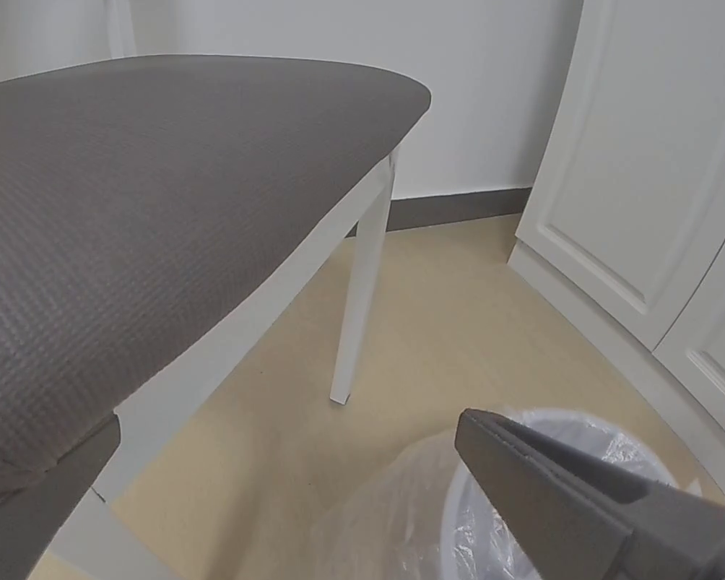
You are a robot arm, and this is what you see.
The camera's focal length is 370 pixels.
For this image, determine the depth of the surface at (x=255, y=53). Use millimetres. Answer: 544 millimetres.
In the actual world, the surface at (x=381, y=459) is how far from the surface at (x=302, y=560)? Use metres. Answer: 0.169 metres.
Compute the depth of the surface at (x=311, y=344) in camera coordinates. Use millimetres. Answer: 641 millimetres.
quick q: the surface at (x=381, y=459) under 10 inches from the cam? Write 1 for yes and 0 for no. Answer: 0
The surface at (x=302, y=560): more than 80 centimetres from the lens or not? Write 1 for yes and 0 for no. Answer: 0
